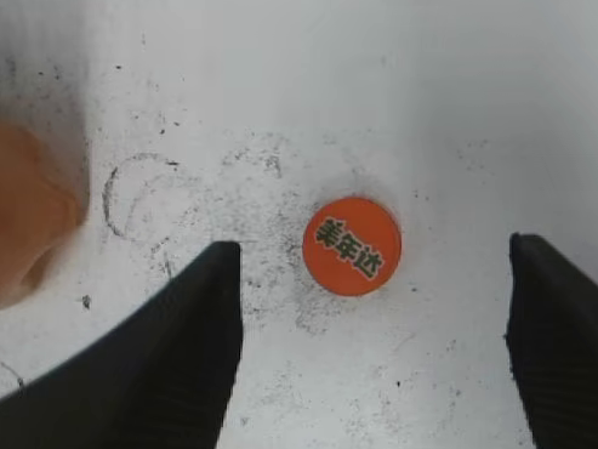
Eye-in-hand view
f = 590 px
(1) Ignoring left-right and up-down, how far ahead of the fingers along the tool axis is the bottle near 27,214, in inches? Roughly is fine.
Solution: 2
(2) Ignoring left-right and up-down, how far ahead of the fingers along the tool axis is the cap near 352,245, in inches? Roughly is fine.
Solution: 2
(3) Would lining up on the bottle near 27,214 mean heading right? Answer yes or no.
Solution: No
